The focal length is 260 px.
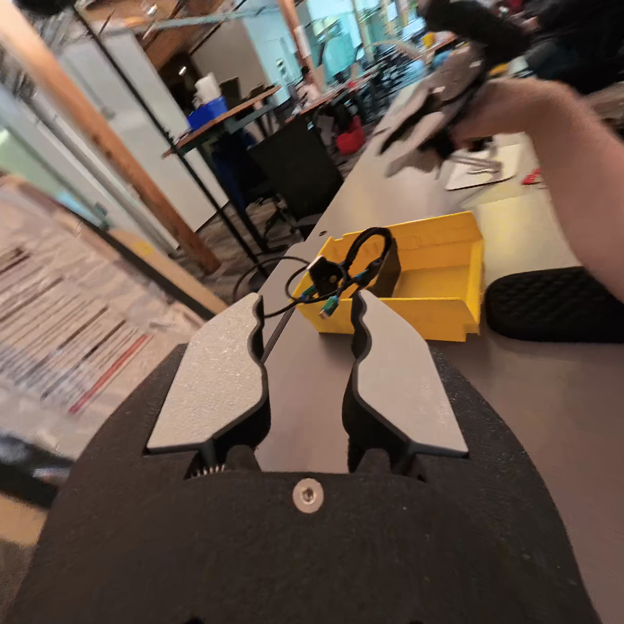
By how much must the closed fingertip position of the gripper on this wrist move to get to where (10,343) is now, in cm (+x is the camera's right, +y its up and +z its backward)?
(-32.4, -4.2, -13.8)

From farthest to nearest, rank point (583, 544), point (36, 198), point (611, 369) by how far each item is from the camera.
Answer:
point (36, 198), point (611, 369), point (583, 544)

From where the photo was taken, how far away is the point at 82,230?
34.7 centimetres

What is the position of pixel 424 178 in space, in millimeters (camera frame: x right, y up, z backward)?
(391, 461, -907)

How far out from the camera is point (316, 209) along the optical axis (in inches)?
58.11

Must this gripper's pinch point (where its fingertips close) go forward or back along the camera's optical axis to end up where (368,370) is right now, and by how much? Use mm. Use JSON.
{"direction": "back", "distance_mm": 62}

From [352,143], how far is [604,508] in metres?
5.015

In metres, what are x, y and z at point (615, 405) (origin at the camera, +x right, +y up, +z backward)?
(0.312, -0.096, -0.269)

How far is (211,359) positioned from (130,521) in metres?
0.045

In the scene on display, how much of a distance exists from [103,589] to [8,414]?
0.369 meters

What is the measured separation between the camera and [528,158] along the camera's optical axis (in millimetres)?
726

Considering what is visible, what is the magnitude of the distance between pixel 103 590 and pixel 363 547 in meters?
0.040

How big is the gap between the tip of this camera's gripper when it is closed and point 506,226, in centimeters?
57.0

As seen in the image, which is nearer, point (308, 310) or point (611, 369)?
point (611, 369)

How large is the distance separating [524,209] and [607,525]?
539 mm

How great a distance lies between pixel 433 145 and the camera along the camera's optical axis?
1.105ft

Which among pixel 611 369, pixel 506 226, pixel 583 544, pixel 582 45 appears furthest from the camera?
pixel 582 45

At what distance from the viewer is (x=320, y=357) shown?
486 millimetres

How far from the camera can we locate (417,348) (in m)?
0.091

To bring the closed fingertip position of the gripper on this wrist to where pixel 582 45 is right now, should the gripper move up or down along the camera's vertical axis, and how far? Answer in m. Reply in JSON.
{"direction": "up", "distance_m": 1.212}

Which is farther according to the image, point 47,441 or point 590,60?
point 590,60

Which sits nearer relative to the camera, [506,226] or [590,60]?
[506,226]

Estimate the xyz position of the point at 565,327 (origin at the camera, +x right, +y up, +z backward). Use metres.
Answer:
(0.315, -0.019, -0.325)

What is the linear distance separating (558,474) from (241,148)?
337.0 centimetres

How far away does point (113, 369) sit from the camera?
33.3cm

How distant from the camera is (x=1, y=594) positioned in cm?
127.1

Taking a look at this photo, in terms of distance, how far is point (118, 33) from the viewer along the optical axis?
13.312 feet
